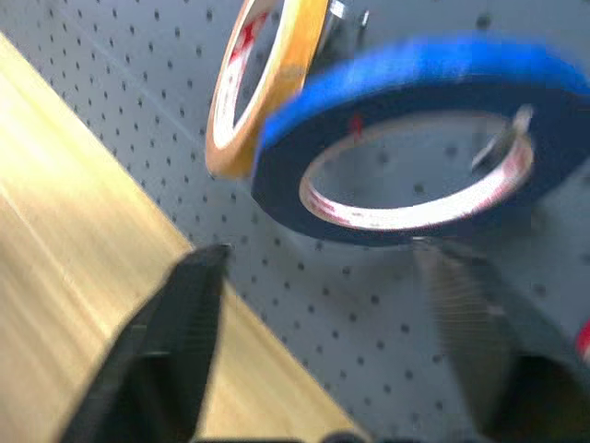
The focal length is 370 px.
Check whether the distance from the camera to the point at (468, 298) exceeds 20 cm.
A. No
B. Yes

A. No

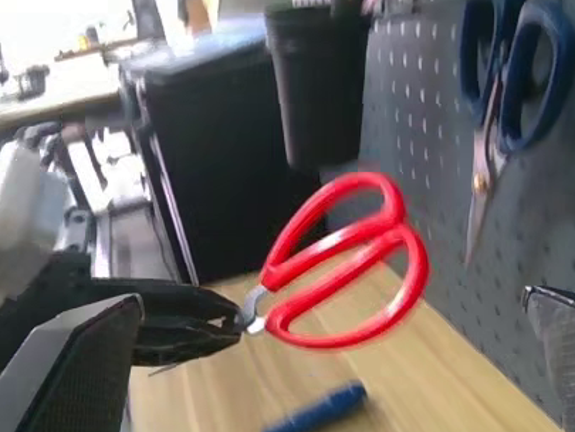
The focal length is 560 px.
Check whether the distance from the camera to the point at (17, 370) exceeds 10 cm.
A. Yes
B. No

B. No

